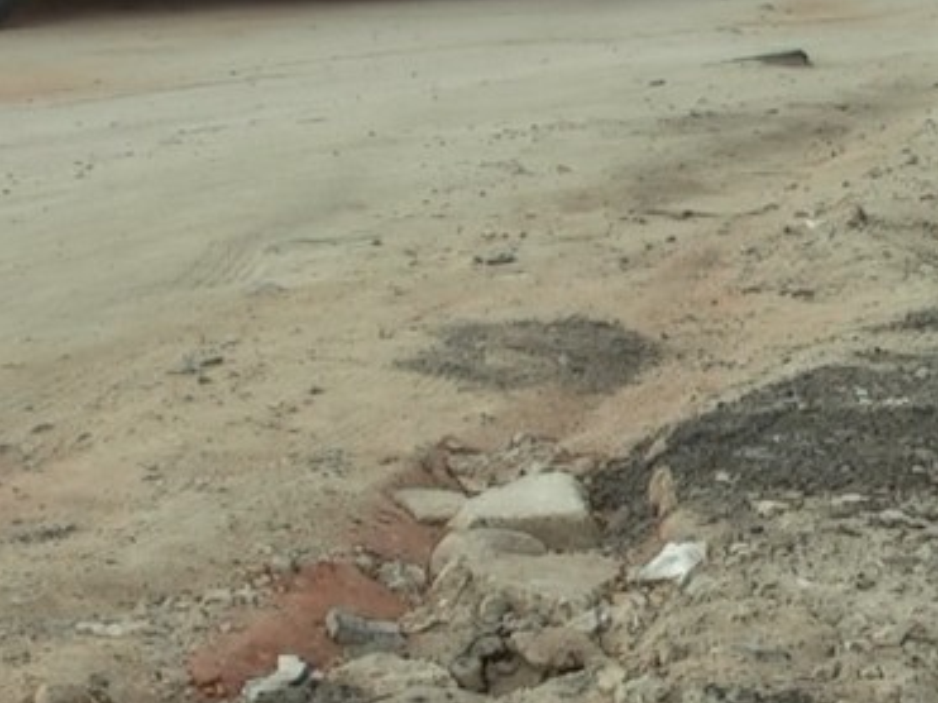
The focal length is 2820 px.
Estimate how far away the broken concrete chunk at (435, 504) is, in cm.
748.4
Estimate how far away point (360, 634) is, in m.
6.660
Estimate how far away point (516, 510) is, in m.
7.262
